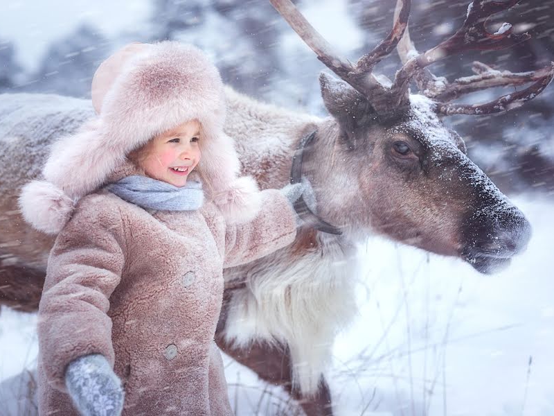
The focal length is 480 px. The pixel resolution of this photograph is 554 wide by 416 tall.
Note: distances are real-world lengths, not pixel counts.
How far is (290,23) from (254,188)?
657 millimetres

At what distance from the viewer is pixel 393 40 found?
4.93 ft

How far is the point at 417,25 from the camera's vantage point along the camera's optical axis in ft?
7.76

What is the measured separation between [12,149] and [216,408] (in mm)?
1333

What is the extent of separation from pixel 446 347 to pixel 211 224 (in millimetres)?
1289

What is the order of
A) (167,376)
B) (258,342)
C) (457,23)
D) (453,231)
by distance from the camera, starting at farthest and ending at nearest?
(457,23), (258,342), (453,231), (167,376)

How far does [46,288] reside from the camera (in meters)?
1.02

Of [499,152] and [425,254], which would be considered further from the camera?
[499,152]

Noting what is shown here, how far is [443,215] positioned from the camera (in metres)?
1.58

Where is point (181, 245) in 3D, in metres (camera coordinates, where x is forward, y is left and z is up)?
(1.16, 0.23, -0.09)

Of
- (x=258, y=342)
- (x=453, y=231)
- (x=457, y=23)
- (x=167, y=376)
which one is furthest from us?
(x=457, y=23)

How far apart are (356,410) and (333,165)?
3.28 feet

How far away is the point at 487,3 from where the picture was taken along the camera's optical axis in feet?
4.84

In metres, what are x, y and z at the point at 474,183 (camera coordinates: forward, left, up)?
(1.56, -0.65, 0.08)

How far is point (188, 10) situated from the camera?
7.52 ft

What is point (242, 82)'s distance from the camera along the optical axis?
8.34 feet

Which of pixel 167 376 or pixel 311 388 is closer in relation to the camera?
pixel 167 376

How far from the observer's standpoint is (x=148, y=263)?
3.70ft

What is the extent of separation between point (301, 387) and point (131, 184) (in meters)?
1.22

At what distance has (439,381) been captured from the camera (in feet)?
6.29

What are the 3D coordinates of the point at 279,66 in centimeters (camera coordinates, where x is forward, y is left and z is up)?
(250, -1, 74)

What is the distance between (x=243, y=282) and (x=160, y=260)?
0.67m

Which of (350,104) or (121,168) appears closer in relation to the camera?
(121,168)
